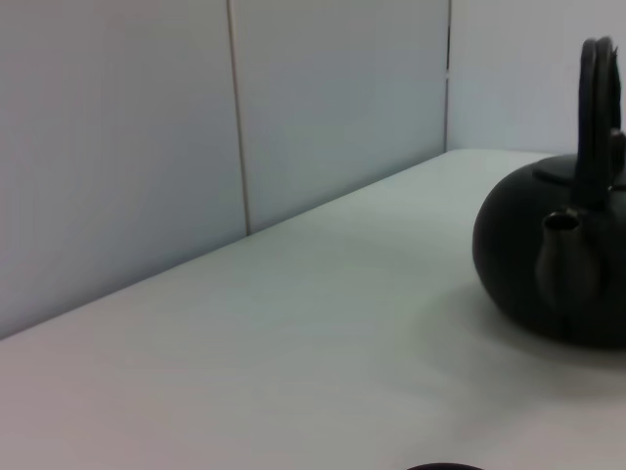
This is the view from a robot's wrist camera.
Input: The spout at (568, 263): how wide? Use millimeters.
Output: That'd be about 30mm.
